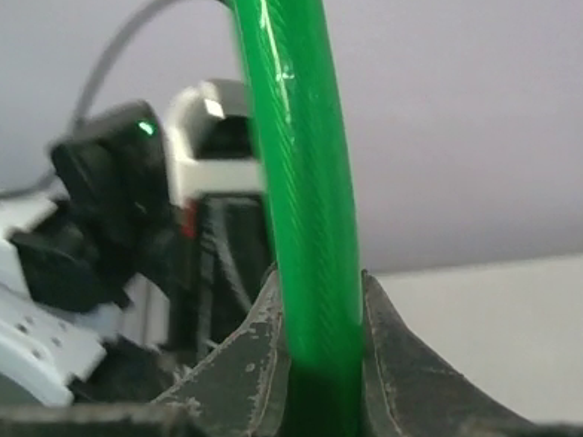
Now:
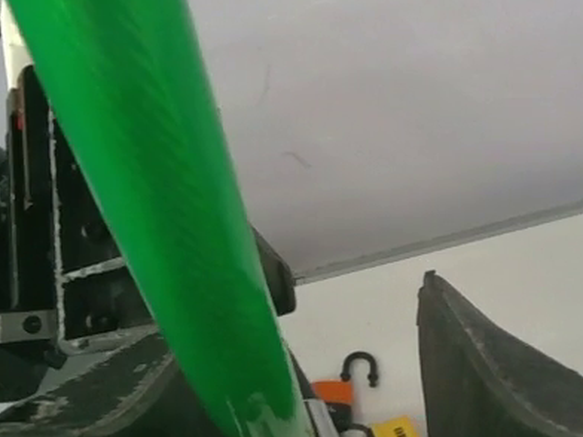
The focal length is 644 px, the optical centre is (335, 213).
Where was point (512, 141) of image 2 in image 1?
[441, 197]
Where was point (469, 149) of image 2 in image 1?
[406, 198]
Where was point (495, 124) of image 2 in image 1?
[430, 180]
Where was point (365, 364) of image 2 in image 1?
hidden
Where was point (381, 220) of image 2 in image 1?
hidden
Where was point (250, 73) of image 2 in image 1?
hidden
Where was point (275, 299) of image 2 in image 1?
moved
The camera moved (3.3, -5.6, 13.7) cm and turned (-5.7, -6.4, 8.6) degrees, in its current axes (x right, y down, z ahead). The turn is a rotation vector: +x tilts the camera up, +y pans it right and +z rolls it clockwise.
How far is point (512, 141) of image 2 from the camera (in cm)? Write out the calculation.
Match in image 1: (441, 197)
Lens distortion: small
With the camera's turn undone = (441, 197) rotated by (5.7, 6.4, -8.6) degrees = (509, 110)
Disparity in y = 110 - 141 = -31 px
Pixels from centre = 110 - 213 = -103 px
Depth = (focal length * move down - pixels from centre * move ahead) / disparity = (644 * (-5.6) - (-103) * 13.7) / (-31) = (-3606.4 - (-1411.1)) / (-31) = -2195.3 / (-31) = 70.8 cm
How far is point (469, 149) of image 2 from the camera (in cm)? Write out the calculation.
Match in image 1: (406, 198)
Lens distortion: small
With the camera's turn undone = (406, 198) rotated by (5.7, 6.4, -8.6) degrees = (473, 117)
Disparity in y = 117 - 149 = -32 px
Pixels from centre = 117 - 213 = -96 px
Depth = (focal length * move down - pixels from centre * move ahead) / disparity = (644 * (-5.6) - (-96) * 13.7) / (-32) = (-3606.4 - (-1315.2)) / (-32) = -2291.2 / (-32) = 71.6 cm
